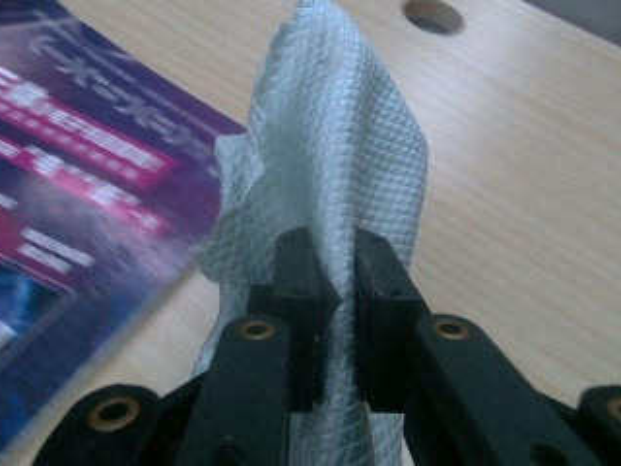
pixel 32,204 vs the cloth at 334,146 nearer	cloth at 334,146
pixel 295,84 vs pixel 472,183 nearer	pixel 295,84
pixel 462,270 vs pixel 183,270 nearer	pixel 183,270
